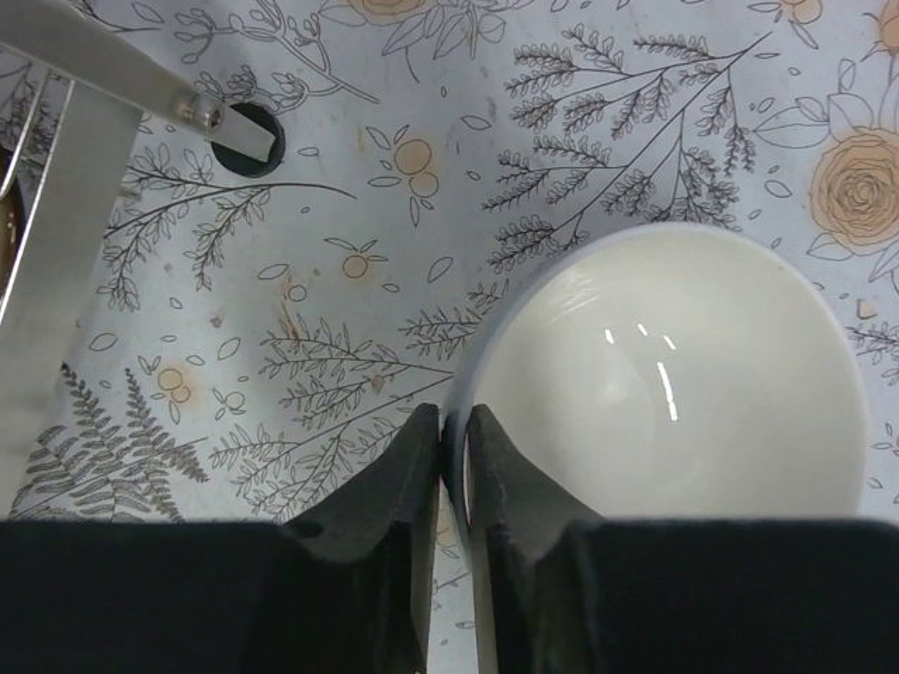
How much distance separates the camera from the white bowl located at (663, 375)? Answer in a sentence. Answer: I'd say 175 mm.
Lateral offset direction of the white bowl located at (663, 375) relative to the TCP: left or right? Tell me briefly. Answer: Right, that's it.
